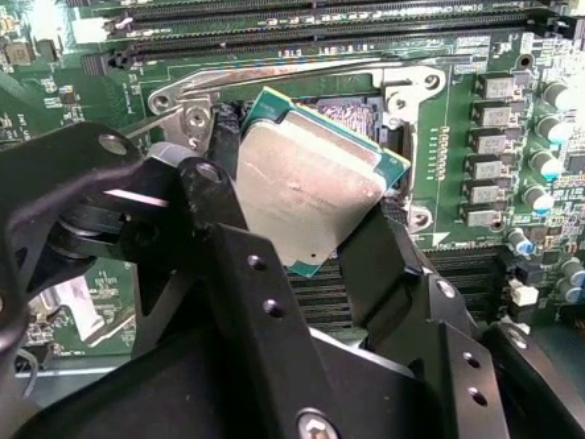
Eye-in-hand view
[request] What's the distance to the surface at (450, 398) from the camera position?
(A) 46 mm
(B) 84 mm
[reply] (B) 84 mm
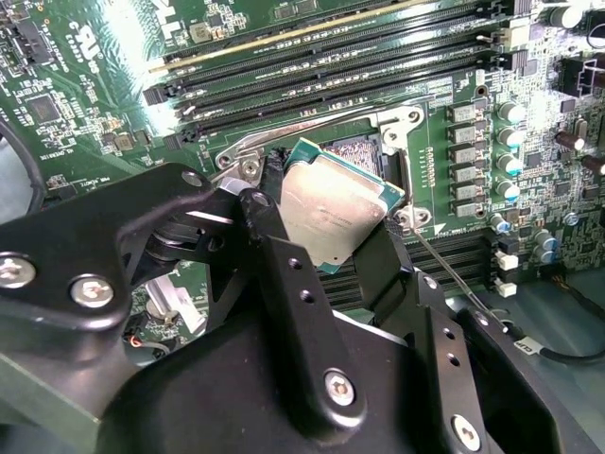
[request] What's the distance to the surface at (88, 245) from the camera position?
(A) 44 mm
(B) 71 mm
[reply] (B) 71 mm
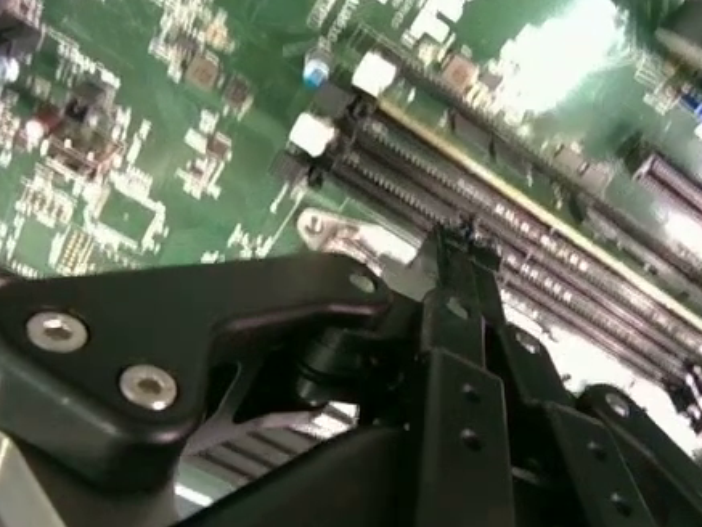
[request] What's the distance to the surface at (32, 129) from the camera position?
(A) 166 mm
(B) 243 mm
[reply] (A) 166 mm
